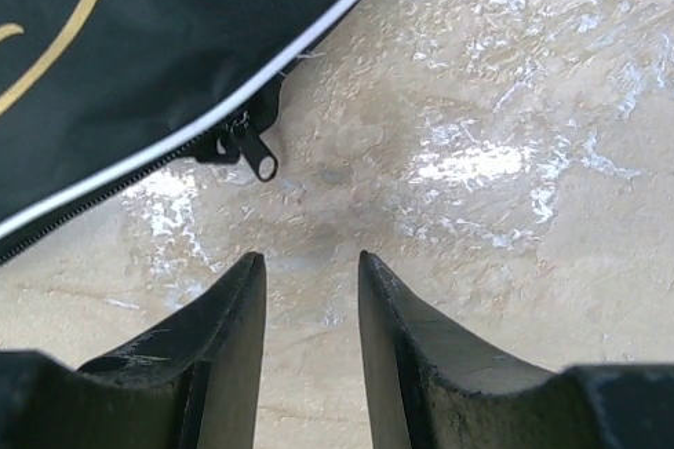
Prompt: The bag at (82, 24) sideways from the fingers: how far?
Response: 2.4 in to the left.

Prompt: How far ahead, along the approach direction, is the bag from the gripper fingers?
Response: 1.7 in.

